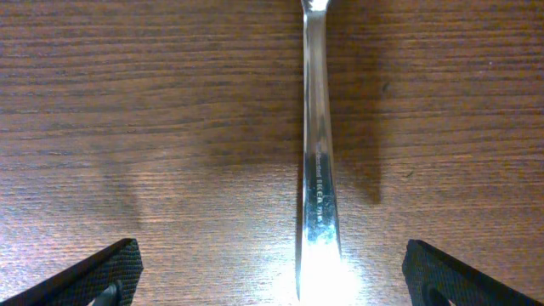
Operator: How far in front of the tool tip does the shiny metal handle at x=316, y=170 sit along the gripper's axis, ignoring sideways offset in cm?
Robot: 2.0 cm
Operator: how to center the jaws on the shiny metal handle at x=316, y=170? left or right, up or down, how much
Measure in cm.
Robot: right by 1.8 cm / up by 2.2 cm
